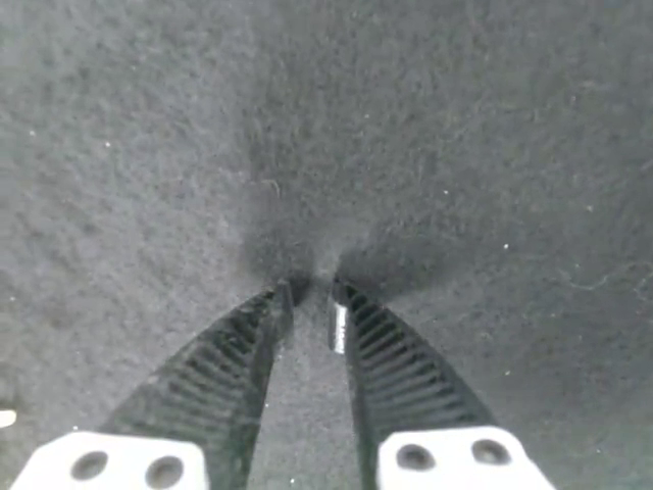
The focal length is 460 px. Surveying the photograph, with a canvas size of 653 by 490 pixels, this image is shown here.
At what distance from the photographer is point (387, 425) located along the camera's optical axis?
8.3 cm

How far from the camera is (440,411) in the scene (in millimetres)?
84

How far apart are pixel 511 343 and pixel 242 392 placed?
7.3 cm

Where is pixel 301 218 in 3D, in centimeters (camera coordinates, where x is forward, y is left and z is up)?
(11.1, 0.8, 0.6)

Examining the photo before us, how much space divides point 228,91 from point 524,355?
0.328ft

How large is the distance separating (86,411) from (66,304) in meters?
0.037

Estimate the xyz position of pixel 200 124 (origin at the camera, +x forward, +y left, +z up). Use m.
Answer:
(0.103, 0.030, 0.027)

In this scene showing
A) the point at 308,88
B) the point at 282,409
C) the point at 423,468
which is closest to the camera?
the point at 423,468

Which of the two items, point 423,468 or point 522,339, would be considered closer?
point 423,468

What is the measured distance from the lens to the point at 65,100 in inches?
4.06

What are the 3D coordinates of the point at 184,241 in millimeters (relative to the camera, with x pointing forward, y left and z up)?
(115, 38, 1)

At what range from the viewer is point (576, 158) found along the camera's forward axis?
10.2 cm

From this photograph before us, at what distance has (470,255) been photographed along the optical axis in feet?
0.370

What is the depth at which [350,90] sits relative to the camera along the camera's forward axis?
0.324 ft

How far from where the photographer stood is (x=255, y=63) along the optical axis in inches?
3.85

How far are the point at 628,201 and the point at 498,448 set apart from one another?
0.216 feet

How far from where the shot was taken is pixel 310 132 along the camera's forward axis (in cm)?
10.3

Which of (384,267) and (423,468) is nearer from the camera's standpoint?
(423,468)

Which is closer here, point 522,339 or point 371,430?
point 371,430

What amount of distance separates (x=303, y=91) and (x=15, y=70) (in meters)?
0.064

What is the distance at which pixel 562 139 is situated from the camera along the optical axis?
10.1 cm

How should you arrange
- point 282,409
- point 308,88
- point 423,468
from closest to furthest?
point 423,468
point 308,88
point 282,409

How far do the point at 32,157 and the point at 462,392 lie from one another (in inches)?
4.32
